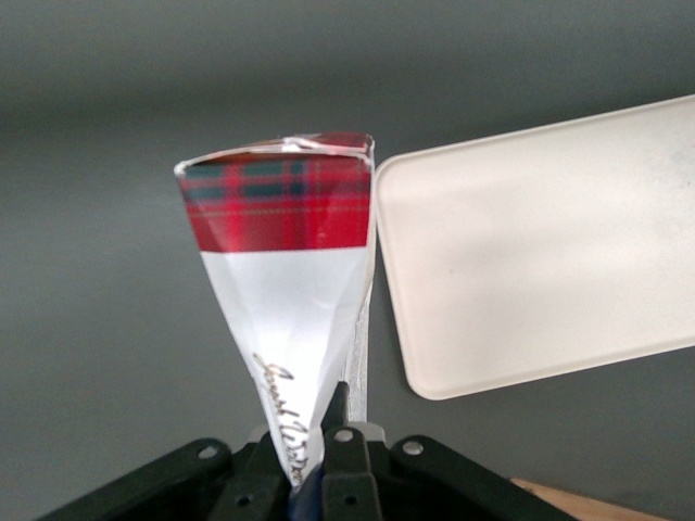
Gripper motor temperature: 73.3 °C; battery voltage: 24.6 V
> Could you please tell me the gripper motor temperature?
The gripper motor temperature is 73.3 °C.
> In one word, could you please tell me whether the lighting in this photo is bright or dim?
Dim
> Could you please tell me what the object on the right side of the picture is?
A pale, shallow tray
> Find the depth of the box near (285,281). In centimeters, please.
10.1
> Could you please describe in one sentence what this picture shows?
A black gripper holds a red tartan and white package above a grey surface, with a pale tray beside it.
